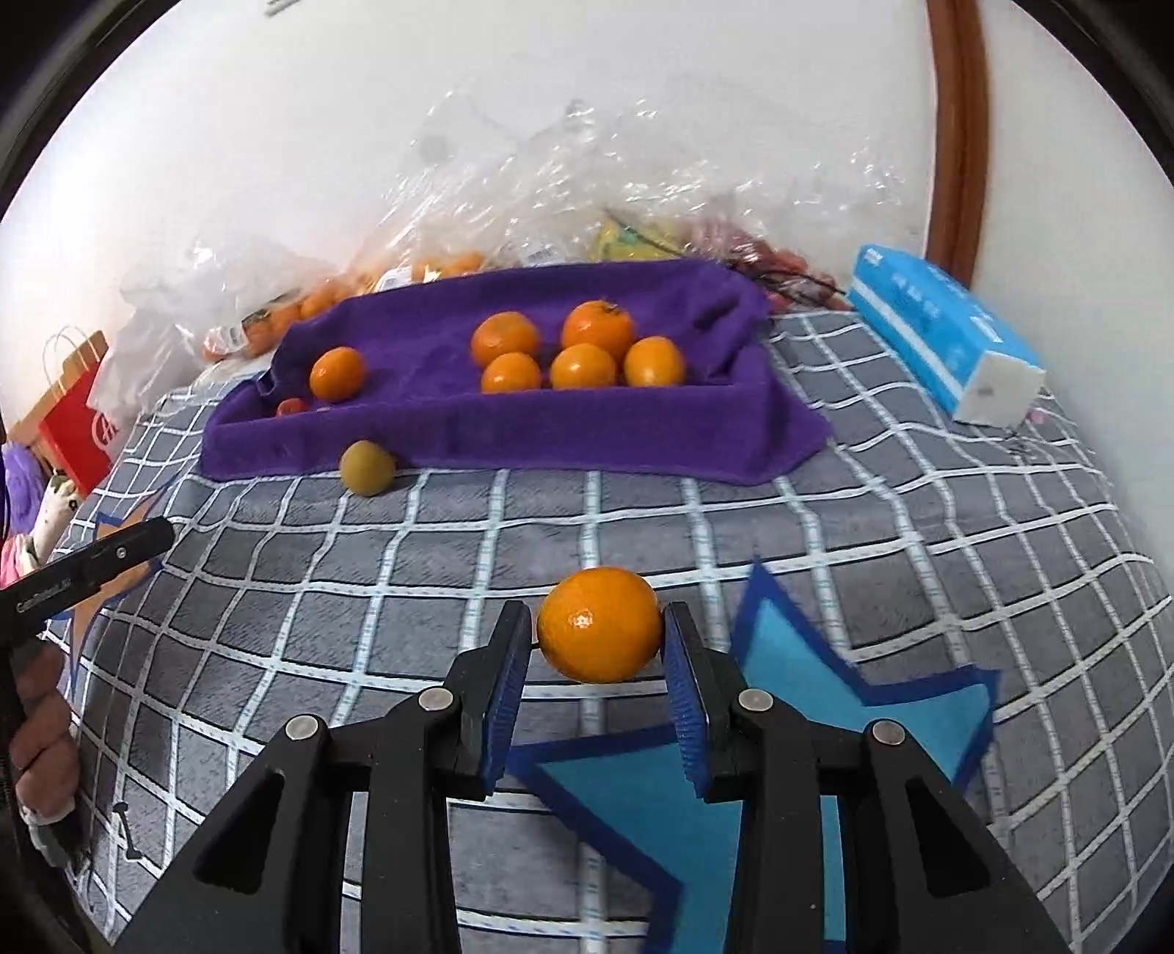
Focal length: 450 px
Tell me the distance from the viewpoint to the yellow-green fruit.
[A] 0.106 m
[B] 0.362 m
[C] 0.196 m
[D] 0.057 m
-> C
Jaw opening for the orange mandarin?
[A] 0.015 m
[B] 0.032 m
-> B
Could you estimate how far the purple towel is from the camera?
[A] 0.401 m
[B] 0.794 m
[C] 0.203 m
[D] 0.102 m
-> C
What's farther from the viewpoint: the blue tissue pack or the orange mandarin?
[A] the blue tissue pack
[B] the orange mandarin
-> A
